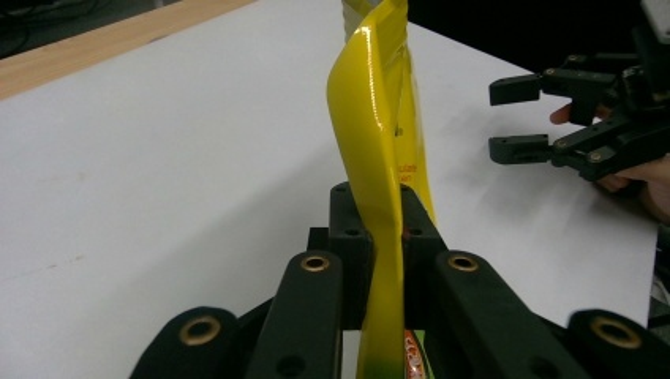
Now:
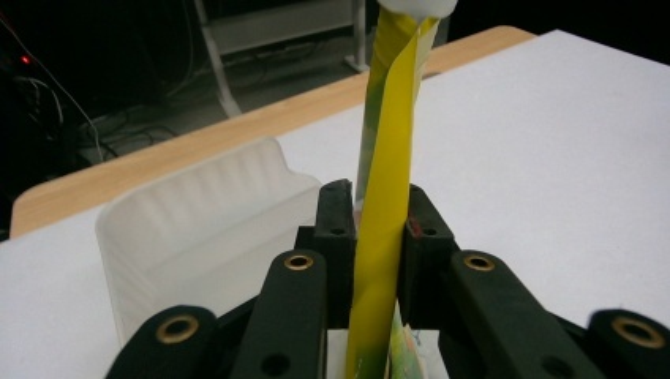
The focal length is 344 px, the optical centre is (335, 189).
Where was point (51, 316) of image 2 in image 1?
out of view
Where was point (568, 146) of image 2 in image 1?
[296, 121]
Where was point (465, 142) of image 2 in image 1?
[172, 133]
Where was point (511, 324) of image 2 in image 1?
on the gripper
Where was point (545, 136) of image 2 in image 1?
[274, 111]
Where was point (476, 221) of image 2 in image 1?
[160, 249]
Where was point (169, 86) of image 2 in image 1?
out of view
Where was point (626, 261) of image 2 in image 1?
hidden
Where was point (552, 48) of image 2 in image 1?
[304, 0]
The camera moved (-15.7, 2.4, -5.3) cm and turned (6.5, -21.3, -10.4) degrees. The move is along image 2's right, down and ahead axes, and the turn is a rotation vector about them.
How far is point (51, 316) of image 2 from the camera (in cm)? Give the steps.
Same point in image 1: out of view, so can't triangulate
Depth by eye ~ 25.7 cm
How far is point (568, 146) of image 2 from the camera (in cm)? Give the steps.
Same point in image 1: (296, 121)
Lens distortion: small
With the camera's turn undone = (296, 121) rotated by (-6.5, 21.3, 10.4) degrees = (435, 165)
Shift in x = 435 - 568 = -133 px
Pixels from centre = 435 - 335 = 100 px
Depth = (focal length * move right - pixels from centre * move ahead) / shift = (344 * (-15.7) - 100 * (-5.3)) / (-133) = (-5400.8 - (-530)) / (-133) = -4870.8 / (-133) = 36.6 cm
